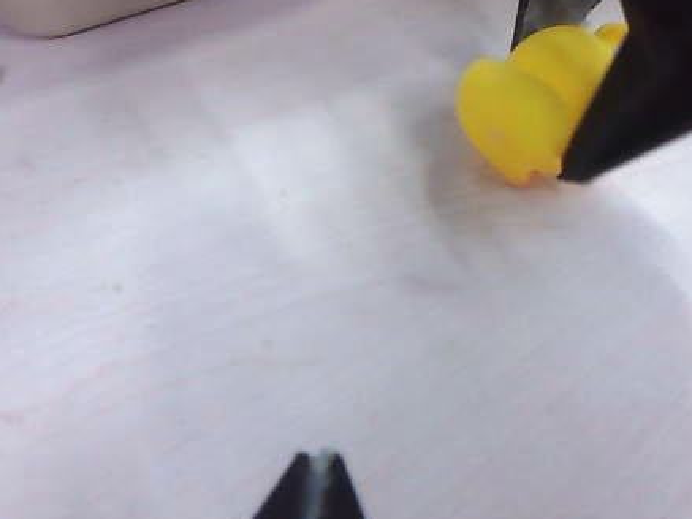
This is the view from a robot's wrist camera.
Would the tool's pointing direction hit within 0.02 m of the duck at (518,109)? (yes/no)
No.
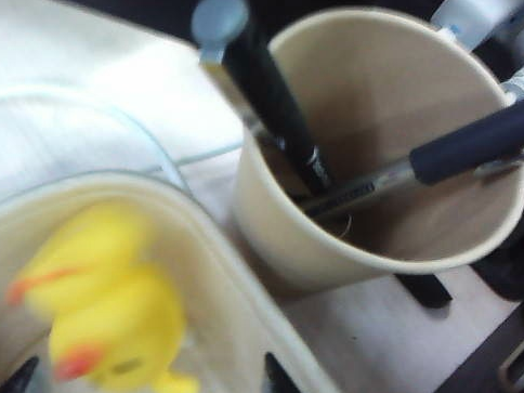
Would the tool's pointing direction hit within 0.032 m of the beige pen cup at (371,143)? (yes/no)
No.
